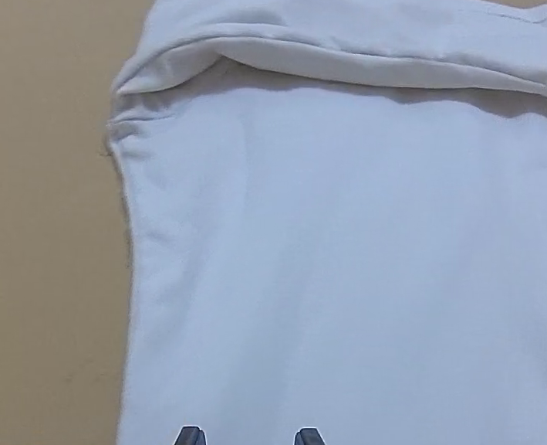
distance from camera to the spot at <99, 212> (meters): 0.351
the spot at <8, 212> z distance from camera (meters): 0.352
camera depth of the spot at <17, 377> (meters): 0.279
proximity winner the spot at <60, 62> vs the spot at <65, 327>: spot at <65, 327>
